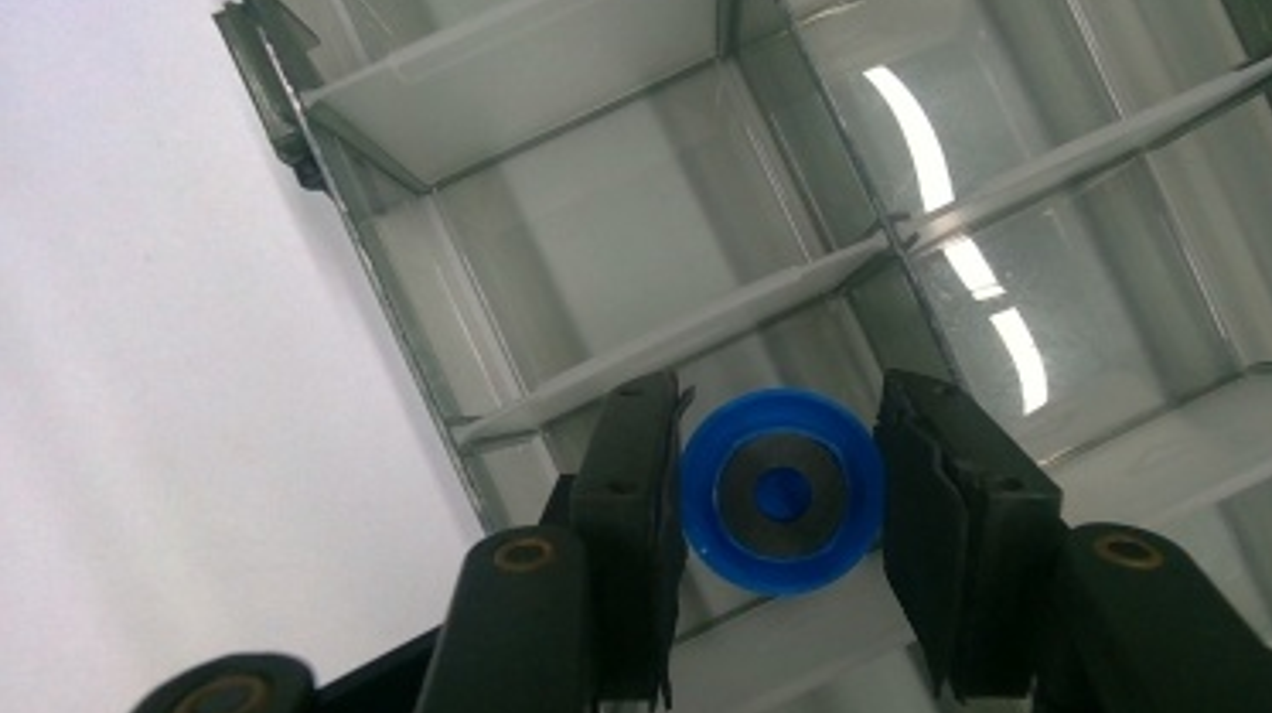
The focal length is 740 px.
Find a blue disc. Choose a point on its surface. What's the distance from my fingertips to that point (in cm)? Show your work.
Where the fingertips would meet: at (773, 428), depth: about 11.2 cm
Blue disc: at (782, 414), depth: about 9.0 cm
Ahead = object depth - fingertip depth = 9.0 - 11.2 = -2.2 cm
Right of the fingertips: about -0.1 cm
Down from the fingertips: about -0.3 cm
Total distance = sqrt(ahead^2 + right^2 + down^2) = sqrt((-2.2)^2 + (-0.1)^2 + (-0.3)^2) = 2.2 cm
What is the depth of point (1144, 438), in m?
0.130
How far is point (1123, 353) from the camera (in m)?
0.140
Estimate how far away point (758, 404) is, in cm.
9.1
